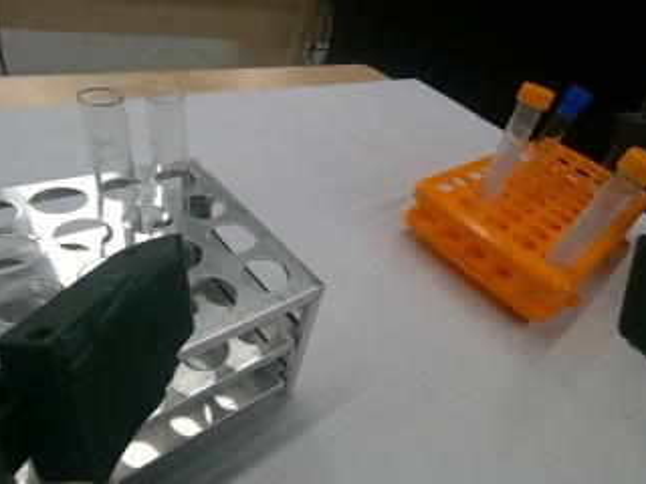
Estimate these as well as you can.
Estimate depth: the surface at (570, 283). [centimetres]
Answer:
Approx. 25.7 centimetres
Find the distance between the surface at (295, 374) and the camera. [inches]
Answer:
Approx. 8.1 inches
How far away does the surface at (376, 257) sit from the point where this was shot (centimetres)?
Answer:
Approx. 31.2 centimetres
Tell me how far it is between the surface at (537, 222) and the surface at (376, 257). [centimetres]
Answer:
Approx. 11.8 centimetres
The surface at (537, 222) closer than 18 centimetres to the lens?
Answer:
Nope
